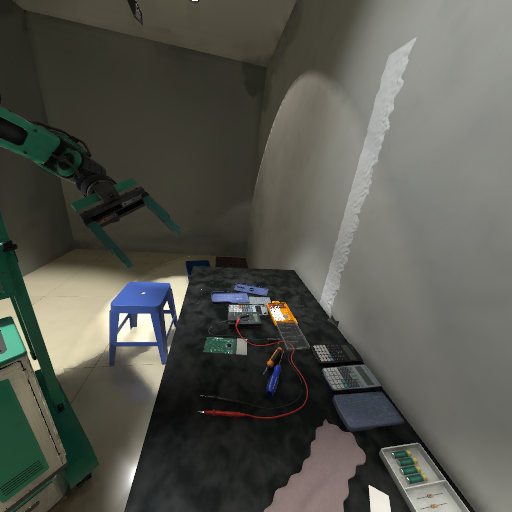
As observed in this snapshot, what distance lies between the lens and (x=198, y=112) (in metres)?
2.53

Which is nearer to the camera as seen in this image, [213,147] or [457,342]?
[457,342]

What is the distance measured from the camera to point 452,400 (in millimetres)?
418

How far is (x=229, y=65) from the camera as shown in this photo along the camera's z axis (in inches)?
94.65

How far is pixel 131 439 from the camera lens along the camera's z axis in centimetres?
100.0

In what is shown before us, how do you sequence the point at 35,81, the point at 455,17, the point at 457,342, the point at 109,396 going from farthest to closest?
the point at 35,81, the point at 109,396, the point at 455,17, the point at 457,342

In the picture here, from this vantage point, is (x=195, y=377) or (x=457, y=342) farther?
(x=195, y=377)

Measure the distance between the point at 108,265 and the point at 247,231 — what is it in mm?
1913

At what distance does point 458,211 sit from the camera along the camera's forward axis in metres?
0.42

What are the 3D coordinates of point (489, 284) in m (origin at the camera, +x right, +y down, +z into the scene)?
(0.425, 0.052, 0.371)

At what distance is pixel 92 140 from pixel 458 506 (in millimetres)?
3656

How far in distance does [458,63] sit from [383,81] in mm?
245

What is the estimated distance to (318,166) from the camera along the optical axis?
103.8 centimetres

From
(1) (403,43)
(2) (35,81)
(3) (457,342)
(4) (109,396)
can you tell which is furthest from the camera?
(2) (35,81)

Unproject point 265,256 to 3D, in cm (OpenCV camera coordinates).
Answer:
(9.6, 0.5, 204.6)

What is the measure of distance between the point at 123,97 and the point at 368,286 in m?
3.20

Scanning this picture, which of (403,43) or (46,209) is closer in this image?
(403,43)

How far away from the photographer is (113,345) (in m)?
1.30

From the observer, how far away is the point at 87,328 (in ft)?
5.26

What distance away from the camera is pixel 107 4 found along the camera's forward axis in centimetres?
178.3

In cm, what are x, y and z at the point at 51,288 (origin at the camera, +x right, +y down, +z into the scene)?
(-202.2, 32.1, 201.1)

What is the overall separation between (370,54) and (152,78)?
264.1cm

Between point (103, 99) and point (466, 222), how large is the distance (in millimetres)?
3384
